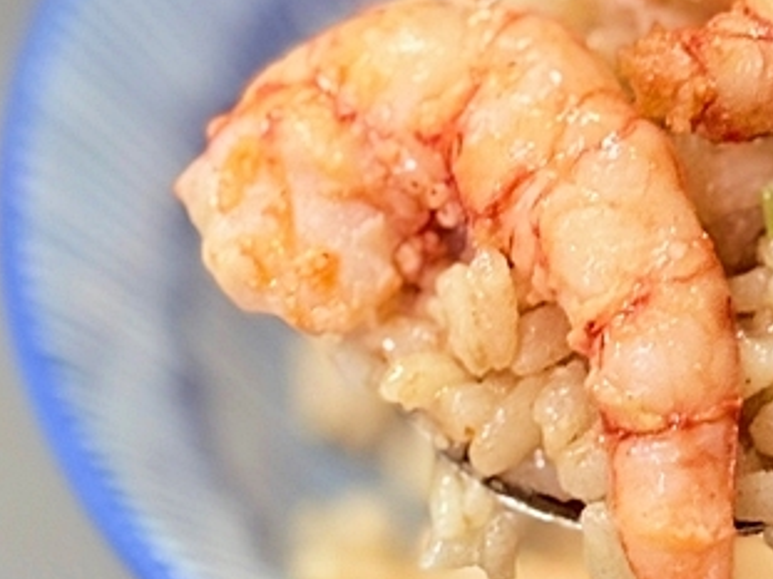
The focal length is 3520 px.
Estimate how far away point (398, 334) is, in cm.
20.9
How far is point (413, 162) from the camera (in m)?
0.20
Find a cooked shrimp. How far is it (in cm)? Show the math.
Pixel: (520, 190)
Endpoints: (292, 50), (729, 463)
Size in pixels = √((729 − 292)² + (463 − 50)²) = 601 px
Actual size ≈ 3.4 cm
Depth = focal length × actual size ÷ size in pixels = 3520 × 3.4 ÷ 601 = 19.9 cm
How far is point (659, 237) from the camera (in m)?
0.20
